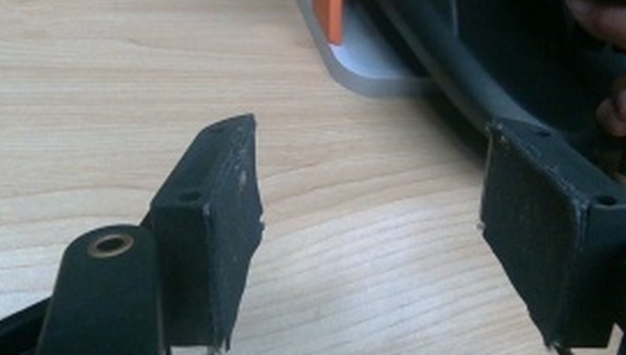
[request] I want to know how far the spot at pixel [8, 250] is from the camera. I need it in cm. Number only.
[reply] 17.9
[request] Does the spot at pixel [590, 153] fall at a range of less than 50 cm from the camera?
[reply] Yep
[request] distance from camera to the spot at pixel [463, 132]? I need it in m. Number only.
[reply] 0.270
